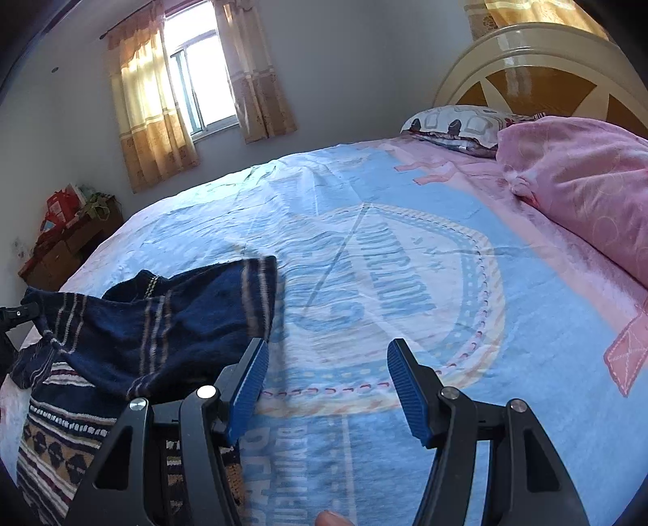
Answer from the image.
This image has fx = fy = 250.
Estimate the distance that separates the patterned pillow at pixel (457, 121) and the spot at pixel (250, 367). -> ~88.4 cm
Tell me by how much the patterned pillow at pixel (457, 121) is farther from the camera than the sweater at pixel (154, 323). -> ~36.9 cm
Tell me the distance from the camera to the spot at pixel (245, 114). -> ~147.9 cm
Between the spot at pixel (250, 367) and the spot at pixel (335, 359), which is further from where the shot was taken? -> the spot at pixel (335, 359)
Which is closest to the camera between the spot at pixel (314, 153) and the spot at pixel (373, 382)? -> the spot at pixel (373, 382)
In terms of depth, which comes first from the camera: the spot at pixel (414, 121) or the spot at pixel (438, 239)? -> the spot at pixel (438, 239)
